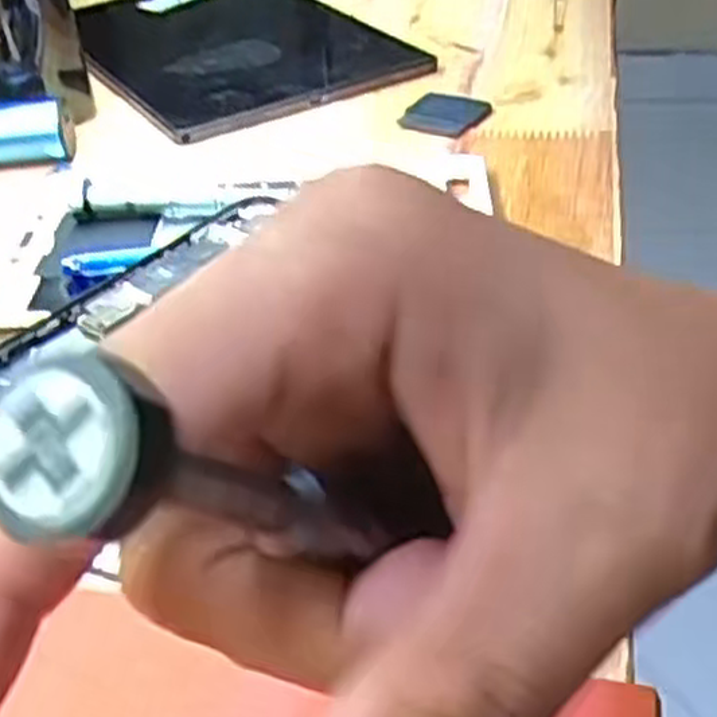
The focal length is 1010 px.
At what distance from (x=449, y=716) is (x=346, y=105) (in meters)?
0.44

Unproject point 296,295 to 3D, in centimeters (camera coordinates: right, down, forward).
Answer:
(-0.7, -0.8, 12.1)

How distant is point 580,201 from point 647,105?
1558 millimetres

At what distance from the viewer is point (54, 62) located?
53.0 centimetres

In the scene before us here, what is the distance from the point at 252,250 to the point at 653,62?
1.92m

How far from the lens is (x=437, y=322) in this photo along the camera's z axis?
5.02 inches

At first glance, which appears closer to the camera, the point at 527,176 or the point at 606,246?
the point at 606,246

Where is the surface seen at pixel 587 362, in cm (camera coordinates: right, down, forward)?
(3.0, 0.1, 13.6)

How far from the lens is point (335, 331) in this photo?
0.403 feet

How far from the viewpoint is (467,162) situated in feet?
1.50

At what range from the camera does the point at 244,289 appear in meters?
0.12

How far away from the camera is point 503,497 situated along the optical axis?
0.13 metres

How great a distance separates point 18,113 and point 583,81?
0.950 feet

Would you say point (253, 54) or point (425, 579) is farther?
point (253, 54)

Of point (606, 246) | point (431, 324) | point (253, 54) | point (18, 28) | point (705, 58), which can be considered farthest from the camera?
point (705, 58)

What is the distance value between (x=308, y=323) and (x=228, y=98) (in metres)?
0.43

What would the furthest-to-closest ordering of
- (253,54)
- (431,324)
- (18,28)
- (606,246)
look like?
(253,54) > (18,28) > (606,246) > (431,324)

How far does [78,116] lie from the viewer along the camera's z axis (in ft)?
1.74

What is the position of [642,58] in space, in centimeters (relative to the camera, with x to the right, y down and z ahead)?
(52.2, -55.2, 188.7)

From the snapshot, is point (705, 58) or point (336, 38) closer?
point (336, 38)

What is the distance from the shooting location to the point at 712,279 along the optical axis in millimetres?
1807

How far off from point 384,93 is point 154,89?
12.5 cm

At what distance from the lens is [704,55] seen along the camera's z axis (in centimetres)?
189.8
